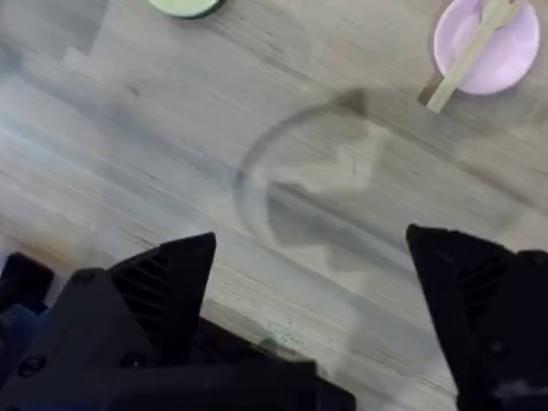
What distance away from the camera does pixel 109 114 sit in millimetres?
379

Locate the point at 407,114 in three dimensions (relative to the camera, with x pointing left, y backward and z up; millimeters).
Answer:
(-111, -340, 76)

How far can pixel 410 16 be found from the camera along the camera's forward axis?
1.053 ft

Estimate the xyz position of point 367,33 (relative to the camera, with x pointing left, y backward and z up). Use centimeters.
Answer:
(-7.5, -32.9, 13.8)

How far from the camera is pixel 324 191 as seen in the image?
368 millimetres

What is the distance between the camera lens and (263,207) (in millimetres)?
380

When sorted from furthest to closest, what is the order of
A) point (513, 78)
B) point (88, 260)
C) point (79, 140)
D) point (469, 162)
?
1. point (88, 260)
2. point (79, 140)
3. point (469, 162)
4. point (513, 78)

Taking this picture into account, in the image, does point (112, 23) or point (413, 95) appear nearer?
point (413, 95)

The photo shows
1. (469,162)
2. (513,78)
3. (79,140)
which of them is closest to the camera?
(513,78)

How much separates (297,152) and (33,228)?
0.265m

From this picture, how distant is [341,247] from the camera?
37.9cm

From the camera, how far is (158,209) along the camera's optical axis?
0.396 m

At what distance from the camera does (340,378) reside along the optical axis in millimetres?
416

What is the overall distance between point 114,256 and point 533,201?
1.264ft

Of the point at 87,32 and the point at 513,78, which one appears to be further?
the point at 87,32

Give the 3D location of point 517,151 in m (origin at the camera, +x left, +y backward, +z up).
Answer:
(-0.204, -0.334, 0.045)

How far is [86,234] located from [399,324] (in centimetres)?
31.0

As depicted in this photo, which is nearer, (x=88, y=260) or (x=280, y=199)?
(x=280, y=199)

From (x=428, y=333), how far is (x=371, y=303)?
0.206 feet

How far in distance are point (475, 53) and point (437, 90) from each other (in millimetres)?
40

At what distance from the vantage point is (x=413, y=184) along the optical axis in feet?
1.164

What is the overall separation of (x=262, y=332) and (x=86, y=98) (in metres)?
0.269

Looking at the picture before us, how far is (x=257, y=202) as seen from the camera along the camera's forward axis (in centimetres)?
38.0
